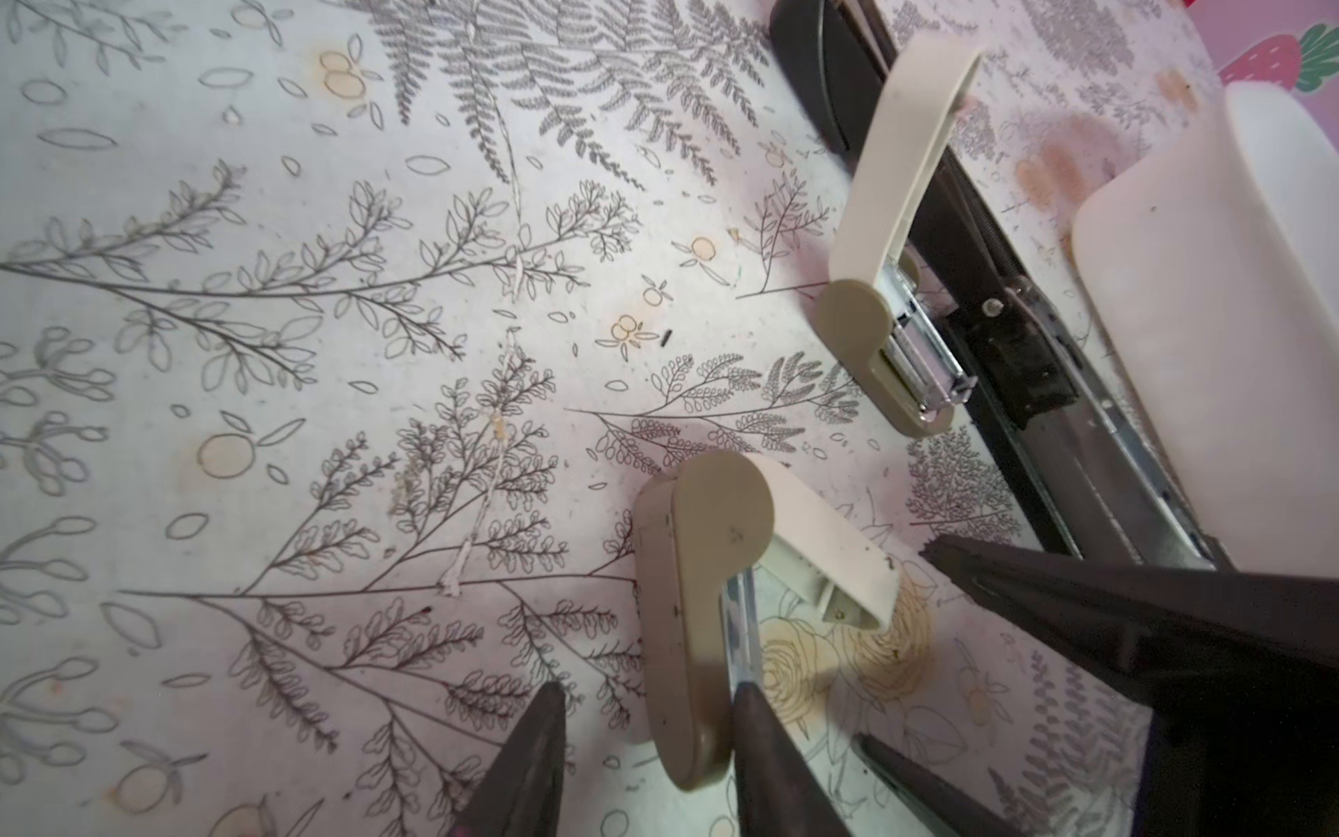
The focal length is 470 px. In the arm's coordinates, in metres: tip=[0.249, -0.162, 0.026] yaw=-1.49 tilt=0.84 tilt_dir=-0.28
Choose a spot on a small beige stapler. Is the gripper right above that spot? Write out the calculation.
Small beige stapler: at (872, 321)
Going straight down, the gripper lands at: (615, 691)
Error right in the picture ≈ 0.077 m
Error up in the picture ≈ 0.098 m
Picture right, in the arm's axes = (cos(yaw), sin(yaw)) = (cos(-1.49), sin(-1.49)) = (0.081, -0.997)
Picture up, in the arm's axes = (-sin(yaw), cos(yaw)) = (0.997, 0.081)
Move = error right · picture right + error up · picture up = 0.077 · (0.081, -0.997) + 0.098 · (0.997, 0.081) = (0.104, -0.069) m
Goal = tip + move = (0.249, -0.162) + (0.104, -0.069) = (0.353, -0.231) m
Distance to move = √(0.104² + (-0.069)²) = 0.125 m
Lined up (within 0.02 m)? 0.125 ≥ 0.02, so no
